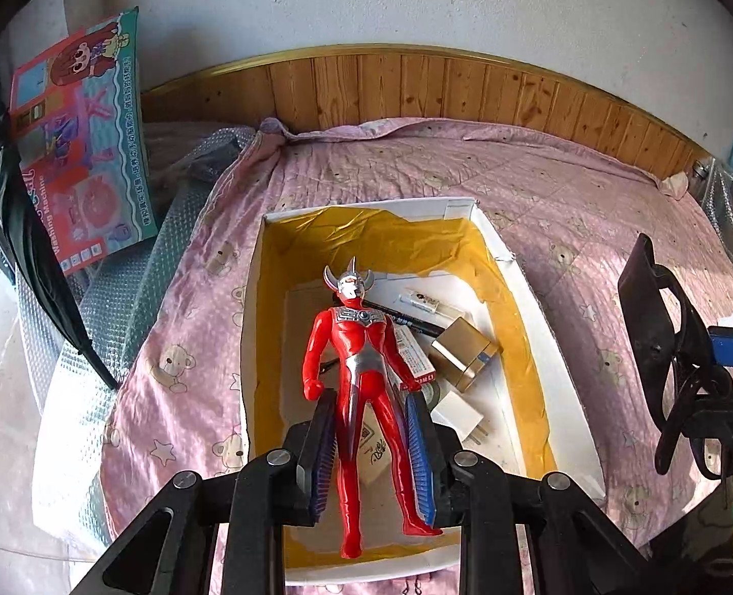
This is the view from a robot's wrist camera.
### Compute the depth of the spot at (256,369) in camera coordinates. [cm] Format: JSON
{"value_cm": 22.6}

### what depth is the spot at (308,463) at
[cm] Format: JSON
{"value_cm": 7.3}

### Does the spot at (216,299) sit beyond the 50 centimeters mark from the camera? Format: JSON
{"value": false}

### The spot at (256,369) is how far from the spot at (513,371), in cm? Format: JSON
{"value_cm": 22.5}

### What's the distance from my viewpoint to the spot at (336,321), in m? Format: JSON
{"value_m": 0.121}

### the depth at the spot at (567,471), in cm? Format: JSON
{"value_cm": 16.8}

